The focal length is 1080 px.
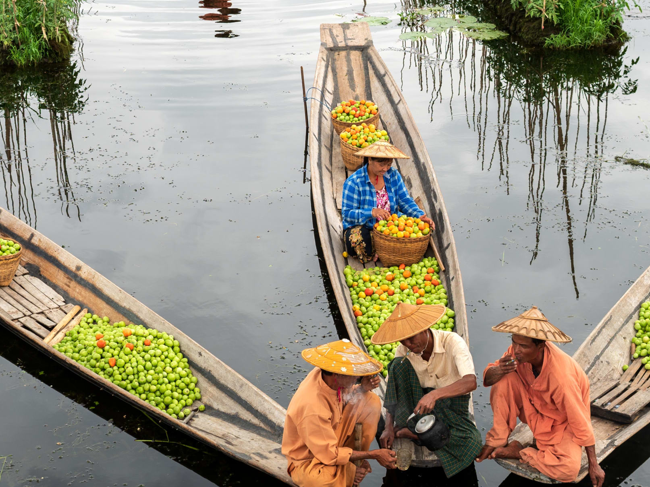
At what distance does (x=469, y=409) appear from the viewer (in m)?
5.91

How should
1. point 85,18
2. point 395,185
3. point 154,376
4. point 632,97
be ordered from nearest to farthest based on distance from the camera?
point 154,376, point 395,185, point 632,97, point 85,18

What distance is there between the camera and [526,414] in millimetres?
5885

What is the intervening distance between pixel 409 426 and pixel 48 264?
3.04m

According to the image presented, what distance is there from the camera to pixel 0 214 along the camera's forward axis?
7.96 metres

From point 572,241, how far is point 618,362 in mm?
2152

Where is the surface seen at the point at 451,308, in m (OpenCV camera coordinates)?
(0.80, 0.41, 6.94)

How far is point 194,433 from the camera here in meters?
6.12

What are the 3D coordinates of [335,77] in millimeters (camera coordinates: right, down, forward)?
(90, -1520, 9722)

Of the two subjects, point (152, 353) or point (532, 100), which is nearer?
point (152, 353)

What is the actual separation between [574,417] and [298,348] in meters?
2.21

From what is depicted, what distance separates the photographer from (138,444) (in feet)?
21.6

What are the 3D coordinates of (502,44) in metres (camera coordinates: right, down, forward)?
(2.01, -2.27, 12.17)

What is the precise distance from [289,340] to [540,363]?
217 cm

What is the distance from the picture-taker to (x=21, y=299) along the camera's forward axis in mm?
7257

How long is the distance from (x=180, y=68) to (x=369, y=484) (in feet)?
21.9

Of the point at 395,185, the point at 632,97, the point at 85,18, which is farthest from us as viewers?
the point at 85,18

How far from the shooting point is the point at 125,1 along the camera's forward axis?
1360cm

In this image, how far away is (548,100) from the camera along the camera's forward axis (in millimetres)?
10974

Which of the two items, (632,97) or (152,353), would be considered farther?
(632,97)

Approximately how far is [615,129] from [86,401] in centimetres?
587

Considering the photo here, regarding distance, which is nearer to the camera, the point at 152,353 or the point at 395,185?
the point at 152,353

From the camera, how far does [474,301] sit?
789 centimetres
